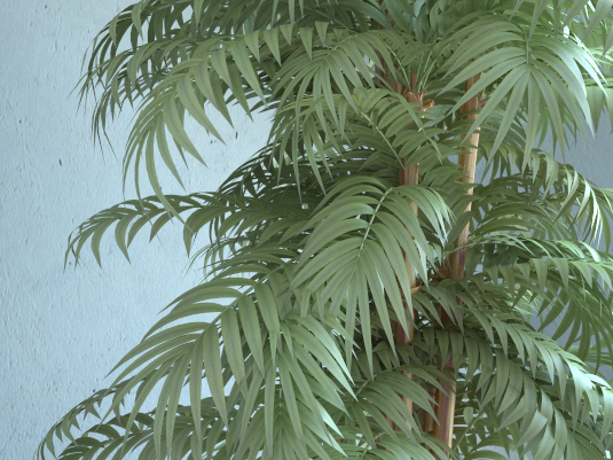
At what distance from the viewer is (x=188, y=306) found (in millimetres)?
1094

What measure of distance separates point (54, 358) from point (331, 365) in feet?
4.38

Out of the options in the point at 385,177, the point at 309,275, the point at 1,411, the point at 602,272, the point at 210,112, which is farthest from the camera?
the point at 210,112

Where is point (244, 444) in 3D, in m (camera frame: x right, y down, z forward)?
(-0.06, 0.22, 1.04)

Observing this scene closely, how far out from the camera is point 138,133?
1.07m

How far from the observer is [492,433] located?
156 centimetres

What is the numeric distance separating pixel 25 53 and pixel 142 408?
86 centimetres

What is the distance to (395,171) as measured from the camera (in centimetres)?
134

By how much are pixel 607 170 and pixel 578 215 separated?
41.5 inches

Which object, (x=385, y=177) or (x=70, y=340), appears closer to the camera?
(x=385, y=177)

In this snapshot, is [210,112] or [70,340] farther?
[210,112]

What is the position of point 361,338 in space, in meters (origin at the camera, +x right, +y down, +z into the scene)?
(0.08, 0.16, 1.50)

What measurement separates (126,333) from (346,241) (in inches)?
51.7

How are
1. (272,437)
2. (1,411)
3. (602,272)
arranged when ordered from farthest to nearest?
(1,411) → (602,272) → (272,437)

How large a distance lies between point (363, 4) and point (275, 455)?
2.02 ft

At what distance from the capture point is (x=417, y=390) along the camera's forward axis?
1212 mm

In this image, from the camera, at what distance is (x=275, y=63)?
4.12 feet

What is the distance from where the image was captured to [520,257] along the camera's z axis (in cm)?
146

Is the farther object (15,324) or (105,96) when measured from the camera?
(15,324)

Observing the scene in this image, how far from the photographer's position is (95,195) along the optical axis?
2264 millimetres

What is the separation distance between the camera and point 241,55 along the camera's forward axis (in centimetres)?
107

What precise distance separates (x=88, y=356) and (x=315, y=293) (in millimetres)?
1272

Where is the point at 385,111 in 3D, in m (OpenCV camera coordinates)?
(0.10, -0.14, 1.24)
